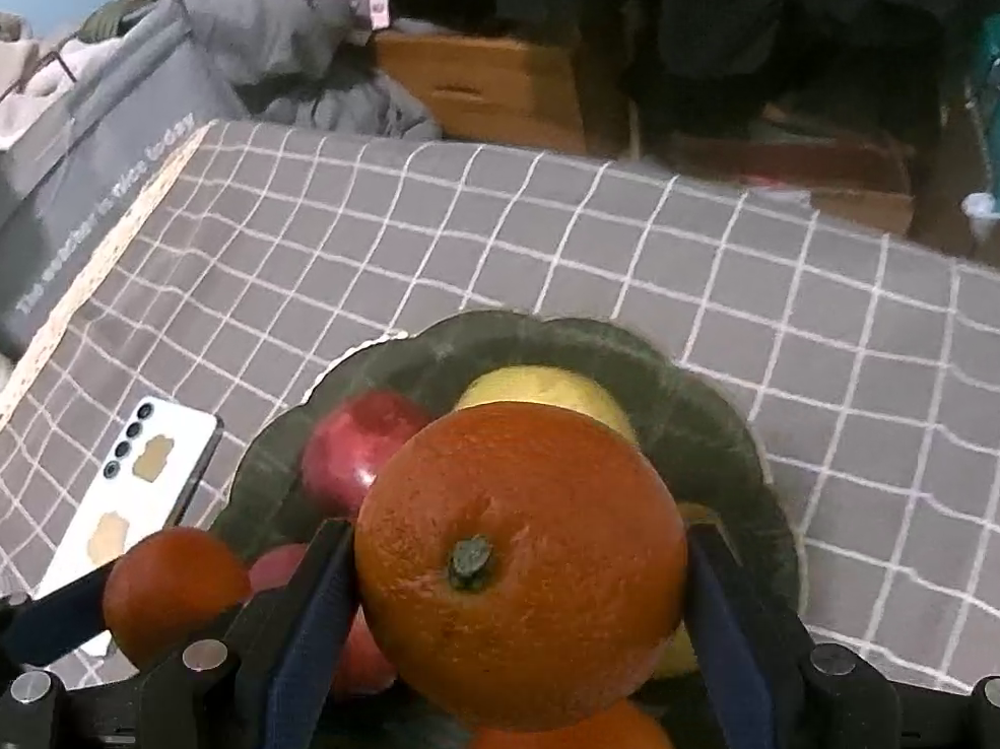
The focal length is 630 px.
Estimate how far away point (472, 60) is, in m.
0.760
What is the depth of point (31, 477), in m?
0.338
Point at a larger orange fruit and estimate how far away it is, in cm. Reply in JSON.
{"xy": [519, 548], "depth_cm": 9.4}
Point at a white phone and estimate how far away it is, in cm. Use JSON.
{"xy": [140, 489], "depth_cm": 31.3}
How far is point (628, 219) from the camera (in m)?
0.321
